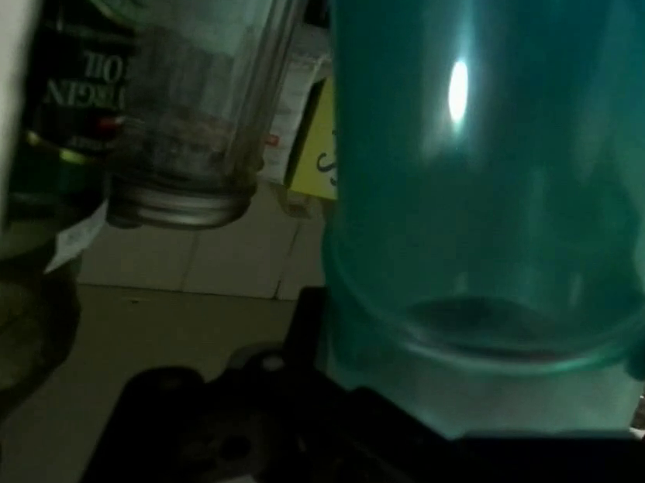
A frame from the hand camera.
Relative to the camera, the olive oil bottle seen at (79,94) sits at a depth of 13.5 cm.
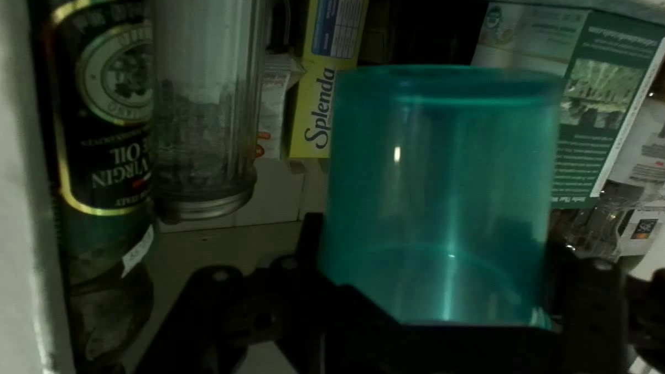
Relative to the camera, the point at (246,343) sits at a depth of 11.6 cm.
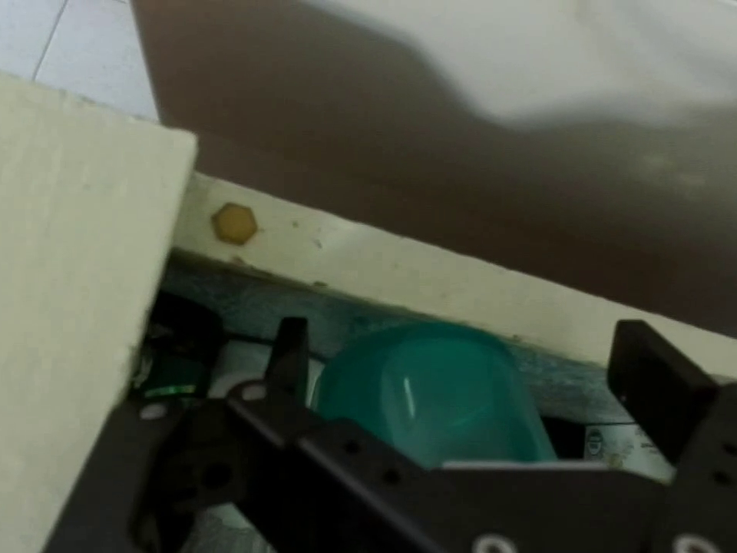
Relative to the camera, the point at (117,46) sits at a depth of 42.4 cm.
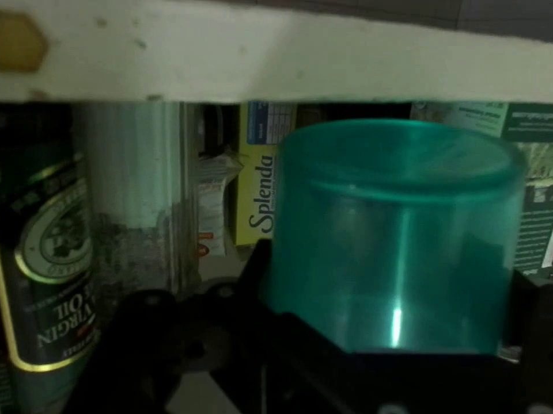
Relative to the camera, the yellow box seen at (257,190) sits at a depth of 34.9 cm.
